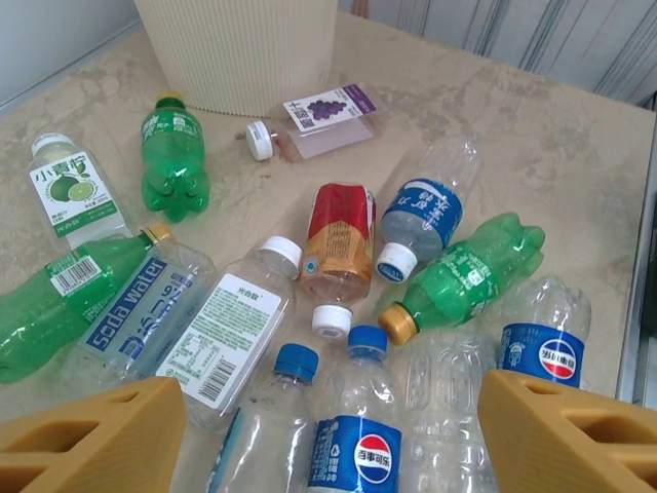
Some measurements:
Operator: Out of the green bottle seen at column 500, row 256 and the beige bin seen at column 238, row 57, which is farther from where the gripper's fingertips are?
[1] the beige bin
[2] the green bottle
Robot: 1
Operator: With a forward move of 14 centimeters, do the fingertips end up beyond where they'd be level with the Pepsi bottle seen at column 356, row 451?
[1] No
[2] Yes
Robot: 2
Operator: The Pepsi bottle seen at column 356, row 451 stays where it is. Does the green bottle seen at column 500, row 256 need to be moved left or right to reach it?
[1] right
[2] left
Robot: 2
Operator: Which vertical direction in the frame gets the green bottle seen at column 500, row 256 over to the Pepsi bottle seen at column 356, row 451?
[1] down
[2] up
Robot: 1
